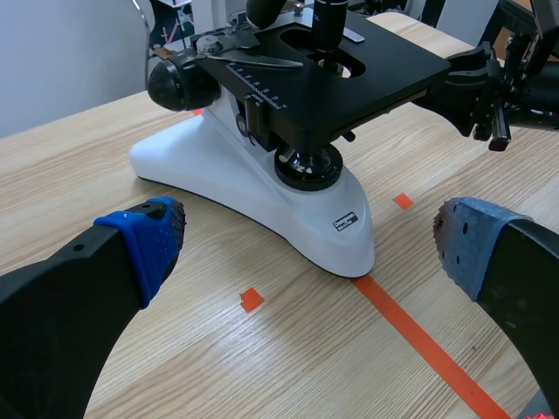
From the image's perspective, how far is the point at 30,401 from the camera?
0.06 meters

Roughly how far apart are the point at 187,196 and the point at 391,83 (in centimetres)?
25.8

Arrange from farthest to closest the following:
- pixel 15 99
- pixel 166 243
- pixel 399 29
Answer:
1. pixel 15 99
2. pixel 399 29
3. pixel 166 243

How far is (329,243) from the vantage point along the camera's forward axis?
12.13 inches

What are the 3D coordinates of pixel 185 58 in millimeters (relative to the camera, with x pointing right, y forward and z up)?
(-84, 296, 136)

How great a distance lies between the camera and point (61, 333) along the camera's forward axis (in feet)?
0.23

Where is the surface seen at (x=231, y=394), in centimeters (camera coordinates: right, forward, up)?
(-4.1, 27.3, -14.4)

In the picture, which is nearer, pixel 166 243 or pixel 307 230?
pixel 166 243

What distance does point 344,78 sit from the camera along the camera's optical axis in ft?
0.78

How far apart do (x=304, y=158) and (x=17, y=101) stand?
3.984 ft

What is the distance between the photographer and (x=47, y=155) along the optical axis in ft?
1.44

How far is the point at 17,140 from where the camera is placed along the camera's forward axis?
0.45 meters

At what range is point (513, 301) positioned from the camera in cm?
8.4

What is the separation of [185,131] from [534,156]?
1.520ft

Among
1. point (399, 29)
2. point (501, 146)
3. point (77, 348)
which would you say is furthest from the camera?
point (399, 29)

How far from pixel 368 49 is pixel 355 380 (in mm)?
266

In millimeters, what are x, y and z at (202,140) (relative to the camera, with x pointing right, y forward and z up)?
(-88, 378, 82)

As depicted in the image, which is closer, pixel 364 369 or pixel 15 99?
pixel 364 369

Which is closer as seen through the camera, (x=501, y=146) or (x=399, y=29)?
(x=501, y=146)

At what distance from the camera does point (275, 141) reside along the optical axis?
0.968 ft

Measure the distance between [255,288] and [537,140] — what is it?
46.0 centimetres

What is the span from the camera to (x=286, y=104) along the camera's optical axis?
8.70 inches

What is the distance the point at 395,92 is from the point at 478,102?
0.13m
